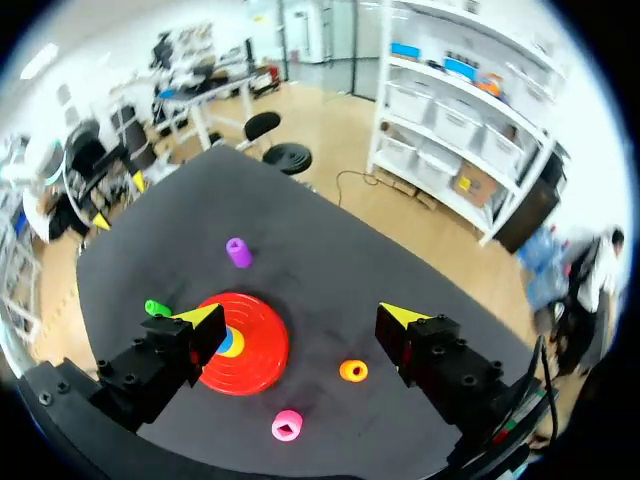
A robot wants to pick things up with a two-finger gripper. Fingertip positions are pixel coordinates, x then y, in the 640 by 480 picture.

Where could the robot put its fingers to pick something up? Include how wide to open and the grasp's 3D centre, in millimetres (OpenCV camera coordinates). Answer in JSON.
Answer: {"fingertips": [[228, 262], [253, 247]], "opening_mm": 54, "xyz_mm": [-120, 39, 365]}

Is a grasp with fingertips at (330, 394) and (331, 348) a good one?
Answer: No

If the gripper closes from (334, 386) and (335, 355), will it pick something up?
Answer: No

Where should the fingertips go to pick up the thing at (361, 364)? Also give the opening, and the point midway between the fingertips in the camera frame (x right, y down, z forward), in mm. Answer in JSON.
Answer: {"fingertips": [[348, 386], [356, 354]], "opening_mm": 51, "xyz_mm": [63, 194, 249]}

